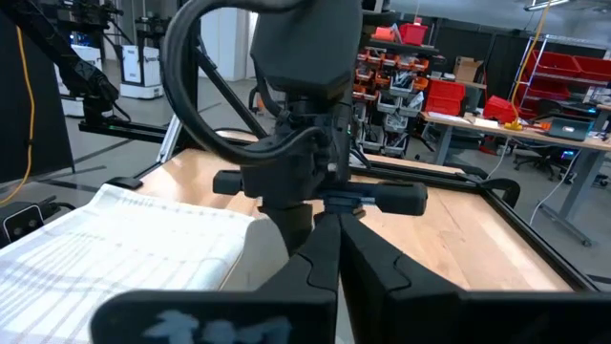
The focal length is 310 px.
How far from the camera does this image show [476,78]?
139.07 inches

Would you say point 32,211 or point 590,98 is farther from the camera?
point 590,98

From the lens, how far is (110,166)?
2.13 meters

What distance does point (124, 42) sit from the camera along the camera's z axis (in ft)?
11.47

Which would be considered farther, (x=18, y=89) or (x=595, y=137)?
(x=595, y=137)

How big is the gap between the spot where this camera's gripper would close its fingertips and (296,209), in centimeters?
13.1

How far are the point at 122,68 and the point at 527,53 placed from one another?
14.944 ft

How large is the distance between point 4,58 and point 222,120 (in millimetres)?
1762

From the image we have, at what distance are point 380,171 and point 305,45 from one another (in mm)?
580

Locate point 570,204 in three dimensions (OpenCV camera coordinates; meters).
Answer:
(2.214, 0.272, 2.564)

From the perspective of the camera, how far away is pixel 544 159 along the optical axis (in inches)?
139.51

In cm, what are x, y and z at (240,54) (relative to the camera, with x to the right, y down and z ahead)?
(-98.2, -173.0, 453.2)

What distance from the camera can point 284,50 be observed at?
0.17 meters

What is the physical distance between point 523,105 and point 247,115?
12.653 feet

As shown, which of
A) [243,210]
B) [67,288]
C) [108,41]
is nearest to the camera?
[67,288]

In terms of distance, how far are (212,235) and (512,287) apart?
40.9cm

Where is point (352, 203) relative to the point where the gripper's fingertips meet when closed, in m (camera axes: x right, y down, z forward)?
(0.025, 0.005, 0.129)

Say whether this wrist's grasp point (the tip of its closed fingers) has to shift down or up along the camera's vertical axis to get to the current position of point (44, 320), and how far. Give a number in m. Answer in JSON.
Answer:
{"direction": "down", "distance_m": 0.105}

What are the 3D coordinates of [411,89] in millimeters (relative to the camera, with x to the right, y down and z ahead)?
(680, -537, 1989)

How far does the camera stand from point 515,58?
11.427 ft

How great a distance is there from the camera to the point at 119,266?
0.33m

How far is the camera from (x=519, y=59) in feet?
11.42

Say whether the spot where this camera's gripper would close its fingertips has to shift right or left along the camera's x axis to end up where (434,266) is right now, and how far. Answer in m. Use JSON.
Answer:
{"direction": "right", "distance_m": 0.170}

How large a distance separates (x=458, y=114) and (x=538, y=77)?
2.10m

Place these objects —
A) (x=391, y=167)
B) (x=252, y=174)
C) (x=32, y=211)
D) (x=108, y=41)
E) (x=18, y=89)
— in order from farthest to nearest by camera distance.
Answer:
1. (x=108, y=41)
2. (x=18, y=89)
3. (x=391, y=167)
4. (x=32, y=211)
5. (x=252, y=174)

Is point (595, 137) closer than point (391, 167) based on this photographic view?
No

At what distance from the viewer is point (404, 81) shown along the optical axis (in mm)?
1977
